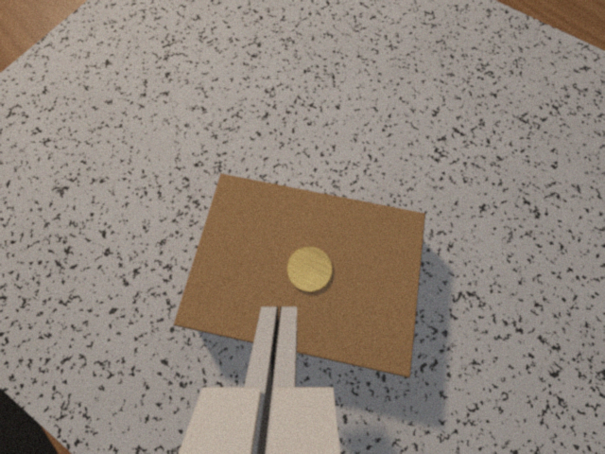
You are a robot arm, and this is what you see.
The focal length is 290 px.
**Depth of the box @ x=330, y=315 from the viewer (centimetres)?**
15 cm

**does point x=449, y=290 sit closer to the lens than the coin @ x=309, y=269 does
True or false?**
False

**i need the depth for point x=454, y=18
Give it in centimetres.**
24 cm

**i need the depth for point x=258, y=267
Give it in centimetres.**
15 cm

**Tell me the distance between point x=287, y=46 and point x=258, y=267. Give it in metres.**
0.18 m

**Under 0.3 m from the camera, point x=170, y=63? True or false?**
True

